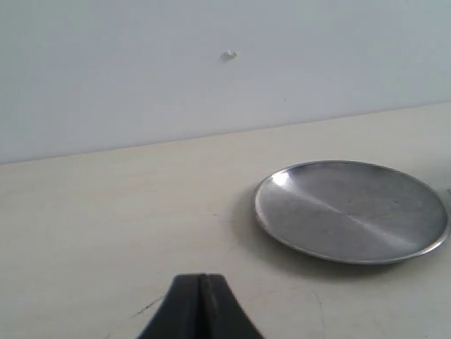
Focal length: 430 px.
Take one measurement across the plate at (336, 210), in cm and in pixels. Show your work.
True span ≈ 19.3 cm
Opposite edges: (255, 212), (449, 212)
Span in pixels = 449 - 255 = 194 px
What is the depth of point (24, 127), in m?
0.65
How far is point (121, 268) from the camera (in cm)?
42.8
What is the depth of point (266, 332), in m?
0.34
